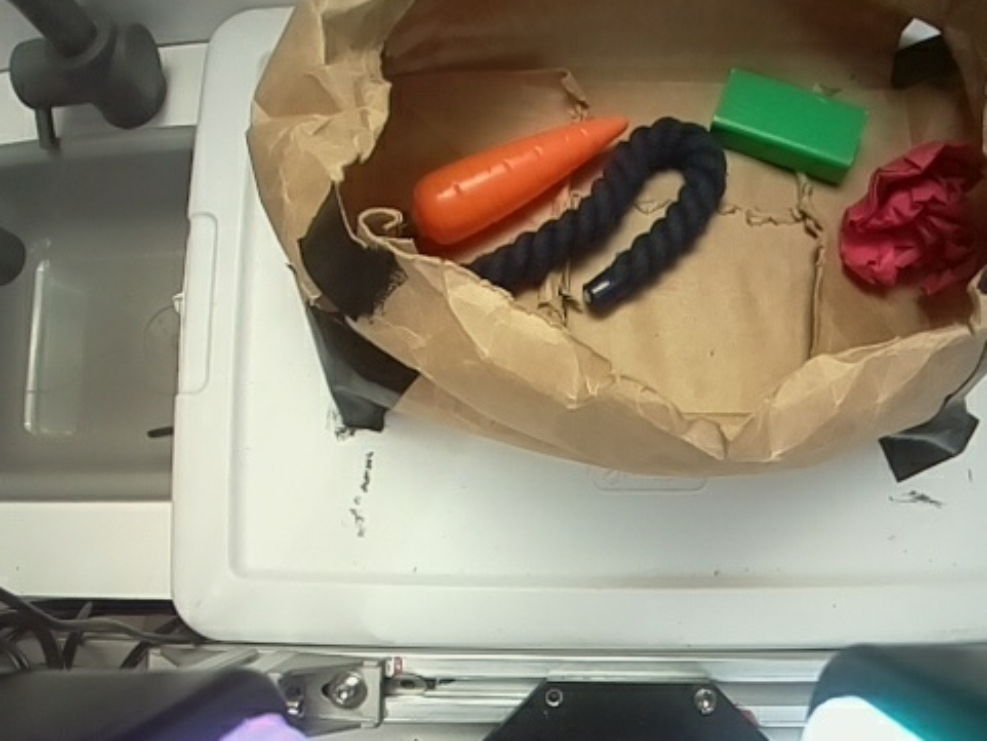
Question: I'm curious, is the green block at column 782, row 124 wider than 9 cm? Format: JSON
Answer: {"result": false}

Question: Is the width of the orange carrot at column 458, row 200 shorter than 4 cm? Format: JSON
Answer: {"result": true}

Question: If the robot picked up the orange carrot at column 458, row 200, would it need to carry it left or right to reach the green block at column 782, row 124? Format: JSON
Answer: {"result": "right"}

